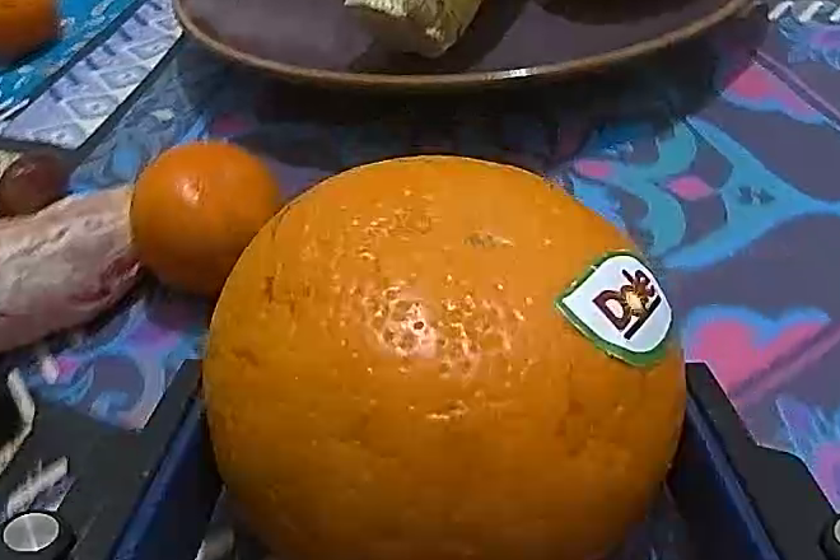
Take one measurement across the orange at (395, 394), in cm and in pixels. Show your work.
Physical size ≈ 6.1 cm
Edges: (212, 431), (677, 338)
Size in the image = √((677 - 212)² + (431 - 338)²) = 474 px
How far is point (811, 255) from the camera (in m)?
0.154
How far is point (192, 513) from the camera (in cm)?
9.3
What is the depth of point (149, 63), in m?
0.254
